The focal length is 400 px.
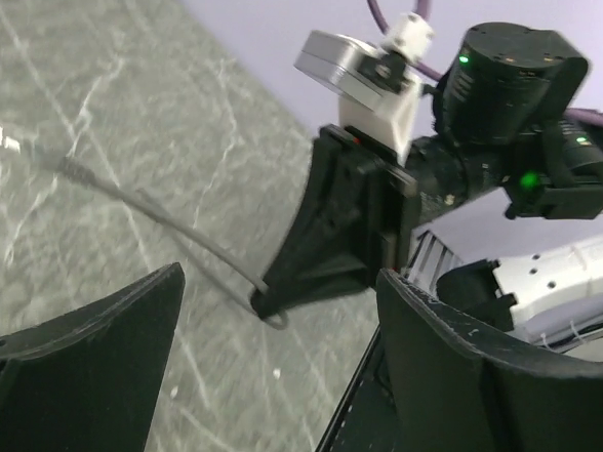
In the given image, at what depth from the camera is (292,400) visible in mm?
391

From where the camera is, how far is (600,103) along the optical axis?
0.577 m

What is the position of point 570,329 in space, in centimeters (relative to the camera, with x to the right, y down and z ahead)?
(47.2, 18.2, 70.4)

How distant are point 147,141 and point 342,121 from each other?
31.9cm

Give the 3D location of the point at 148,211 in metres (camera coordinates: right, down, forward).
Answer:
(-0.164, -0.015, 0.427)

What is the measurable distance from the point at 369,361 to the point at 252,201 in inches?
9.86

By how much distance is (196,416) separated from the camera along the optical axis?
330 mm

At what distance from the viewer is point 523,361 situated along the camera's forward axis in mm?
67

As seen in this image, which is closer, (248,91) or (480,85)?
(480,85)

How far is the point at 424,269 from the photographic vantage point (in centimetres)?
68.5

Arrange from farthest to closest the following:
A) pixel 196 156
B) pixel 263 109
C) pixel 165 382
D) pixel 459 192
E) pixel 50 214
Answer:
pixel 263 109
pixel 196 156
pixel 50 214
pixel 165 382
pixel 459 192

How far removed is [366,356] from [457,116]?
12.75 inches

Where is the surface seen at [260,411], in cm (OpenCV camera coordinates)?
(-3.7, 17.1, 36.5)

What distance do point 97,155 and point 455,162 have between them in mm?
366

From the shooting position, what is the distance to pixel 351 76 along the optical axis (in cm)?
20.4

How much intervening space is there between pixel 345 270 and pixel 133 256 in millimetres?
224

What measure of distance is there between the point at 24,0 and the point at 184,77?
218mm

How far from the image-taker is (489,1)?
1.922 ft

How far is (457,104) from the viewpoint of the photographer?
0.250 metres

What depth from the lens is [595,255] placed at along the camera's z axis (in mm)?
417

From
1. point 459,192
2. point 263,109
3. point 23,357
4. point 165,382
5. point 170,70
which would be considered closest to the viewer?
point 23,357

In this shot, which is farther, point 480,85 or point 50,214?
point 50,214

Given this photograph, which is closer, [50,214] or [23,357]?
[23,357]
